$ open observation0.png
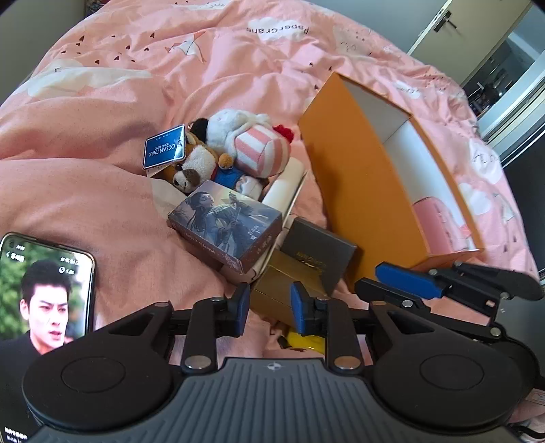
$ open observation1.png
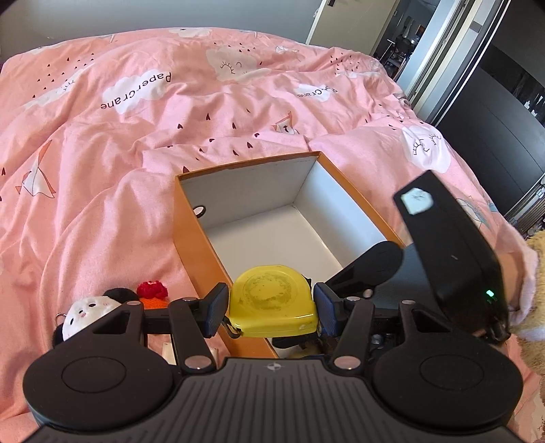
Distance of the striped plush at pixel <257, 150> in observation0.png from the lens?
about 0.251 m
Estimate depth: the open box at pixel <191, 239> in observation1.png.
about 0.246 m
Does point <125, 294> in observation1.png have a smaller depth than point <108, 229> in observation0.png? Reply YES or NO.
NO
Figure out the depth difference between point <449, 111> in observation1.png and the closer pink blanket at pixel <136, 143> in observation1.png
about 1.116 m
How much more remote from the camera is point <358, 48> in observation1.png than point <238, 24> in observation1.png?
about 0.413 m
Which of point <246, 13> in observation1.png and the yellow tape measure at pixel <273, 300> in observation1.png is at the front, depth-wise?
the yellow tape measure at pixel <273, 300> in observation1.png
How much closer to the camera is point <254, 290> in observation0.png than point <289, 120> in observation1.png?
0.344 m
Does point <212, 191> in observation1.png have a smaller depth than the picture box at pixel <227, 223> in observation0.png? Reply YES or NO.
NO
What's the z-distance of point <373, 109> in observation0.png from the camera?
about 0.405 m
